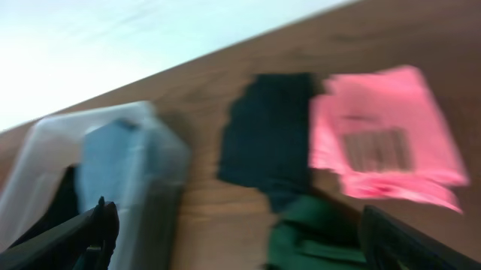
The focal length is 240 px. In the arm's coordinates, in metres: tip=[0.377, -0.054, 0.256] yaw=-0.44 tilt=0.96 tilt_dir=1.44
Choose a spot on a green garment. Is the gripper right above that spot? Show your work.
Green garment: pixel (313, 241)
Where the gripper would land: (318, 245)
Gap right in the image ≈ -0.006 m
Gap up in the image ≈ 0.006 m
Image right, in the arm's axes = (cos(yaw), sin(yaw)) = (cos(-0.44), sin(-0.44)) = (0.905, -0.426)
Image up, in the arm's axes = (-sin(yaw), cos(yaw)) = (0.426, 0.905)
Move = gap right × image right + gap up × image up = -0.006 × (0.905, -0.426) + 0.006 × (0.426, 0.905) = (-0.003, 0.008) m
Goal = tip + move = (0.377, -0.054) + (-0.003, 0.008) = (0.374, -0.046) m
Length of the move = √((-0.003)² + 0.008²) = 0.009 m
Lined up (within 0.02 m)? 0.009 < 0.02, so yes
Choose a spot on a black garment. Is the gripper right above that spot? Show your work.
Black garment: pixel (263, 164)
Where the gripper would land: (318, 245)
Gap right in the image ≈ -0.065 m
Gap up in the image ≈ 0.113 m
Image right, in the arm's axes = (cos(yaw), sin(yaw)) = (cos(-0.44), sin(-0.44)) = (0.905, -0.426)
Image up, in the arm's axes = (-sin(yaw), cos(yaw)) = (0.426, 0.905)
Move = gap right × image right + gap up × image up = -0.065 × (0.905, -0.426) + 0.113 × (0.426, 0.905) = (-0.011, 0.130) m
Goal = tip + move = (0.377, -0.054) + (-0.011, 0.130) = (0.366, 0.076) m
Length of the move = √((-0.011)² + 0.130²) = 0.130 m
Lined up (within 0.02 m)? 0.130 ≥ 0.02, so no
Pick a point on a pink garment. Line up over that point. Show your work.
Pink garment: pixel (386, 97)
Where the gripper would land: (318, 245)
Gap right in the image ≈ 0.112 m
Gap up in the image ≈ 0.174 m
Image right, in the arm's axes = (cos(yaw), sin(yaw)) = (cos(-0.44), sin(-0.44)) = (0.905, -0.426)
Image up, in the arm's axes = (-sin(yaw), cos(yaw)) = (0.426, 0.905)
Move = gap right × image right + gap up × image up = 0.112 × (0.905, -0.426) + 0.174 × (0.426, 0.905) = (0.175, 0.110) m
Goal = tip + move = (0.377, -0.054) + (0.175, 0.110) = (0.552, 0.056) m
Length of the move = √(0.175² + 0.110²) = 0.207 m
Already lined up (within 0.02 m)? 0.207 ≥ 0.02, so no
